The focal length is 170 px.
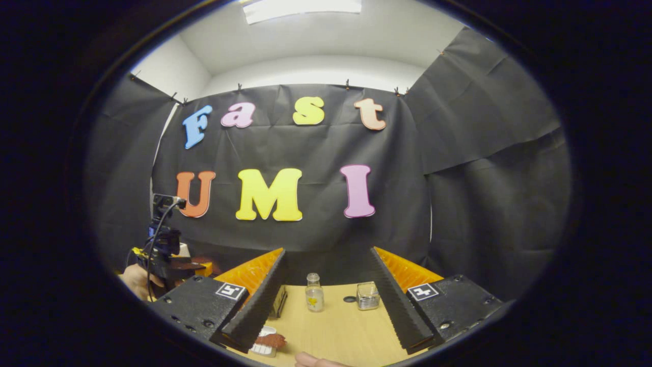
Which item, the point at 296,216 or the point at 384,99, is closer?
the point at 296,216

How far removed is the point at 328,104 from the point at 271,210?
2.698ft

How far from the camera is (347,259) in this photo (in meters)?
0.788

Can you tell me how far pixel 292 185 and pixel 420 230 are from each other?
2.539ft

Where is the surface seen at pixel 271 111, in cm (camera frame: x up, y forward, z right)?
(55.8, 91.8, -36.4)

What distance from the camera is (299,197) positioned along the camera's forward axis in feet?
2.721

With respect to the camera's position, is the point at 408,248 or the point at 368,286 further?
the point at 408,248

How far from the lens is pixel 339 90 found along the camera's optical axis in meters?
1.002

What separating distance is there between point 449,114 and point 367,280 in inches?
44.34

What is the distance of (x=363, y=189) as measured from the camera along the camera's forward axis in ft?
2.807

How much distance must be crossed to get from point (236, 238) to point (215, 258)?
219mm

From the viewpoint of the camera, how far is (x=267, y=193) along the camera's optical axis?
2.681 ft

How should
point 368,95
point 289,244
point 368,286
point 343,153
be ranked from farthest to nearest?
point 368,95 > point 343,153 > point 289,244 > point 368,286

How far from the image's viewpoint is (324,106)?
95.3 cm

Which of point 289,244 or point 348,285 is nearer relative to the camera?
point 348,285

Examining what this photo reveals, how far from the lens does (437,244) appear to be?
0.689 metres

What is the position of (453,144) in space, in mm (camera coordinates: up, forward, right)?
(241, 611, 633)

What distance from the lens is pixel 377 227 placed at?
2.724 feet

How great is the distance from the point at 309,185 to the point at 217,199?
53.9cm

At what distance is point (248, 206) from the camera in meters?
0.791

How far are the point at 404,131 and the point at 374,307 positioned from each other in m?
1.104

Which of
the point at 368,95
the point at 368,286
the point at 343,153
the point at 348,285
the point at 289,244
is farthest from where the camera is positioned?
the point at 368,95

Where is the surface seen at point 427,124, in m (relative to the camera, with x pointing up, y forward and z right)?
(0.439, 0.809, 0.621)
